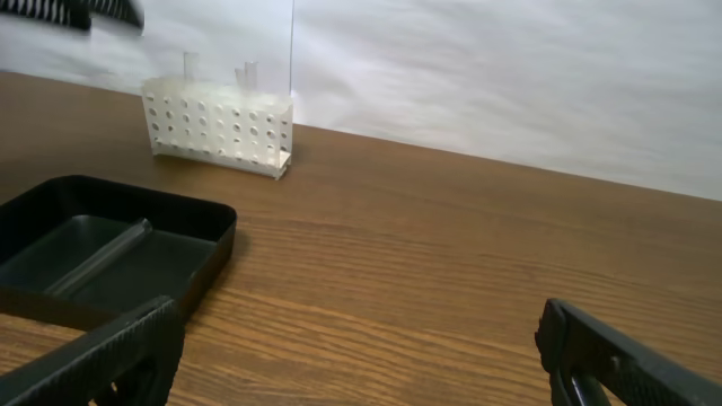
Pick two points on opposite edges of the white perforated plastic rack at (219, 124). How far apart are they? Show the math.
Actual span ≈ 18.7 cm
Edges: (144, 96), (291, 126)
Span in pixels = √((291 - 144)² + (126 - 96)²) = 150 px
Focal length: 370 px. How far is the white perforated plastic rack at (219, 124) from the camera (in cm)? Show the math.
Depth = focal length · actual span / span in pixels = 370 · 18.7 / 150 = 46.1 cm
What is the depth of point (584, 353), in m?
0.08
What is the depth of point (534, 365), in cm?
29.8
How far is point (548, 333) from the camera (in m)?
0.09
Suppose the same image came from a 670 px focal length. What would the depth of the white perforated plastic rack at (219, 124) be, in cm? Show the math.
Depth = focal length · actual span / span in pixels = 670 · 18.7 / 150 = 83.5 cm
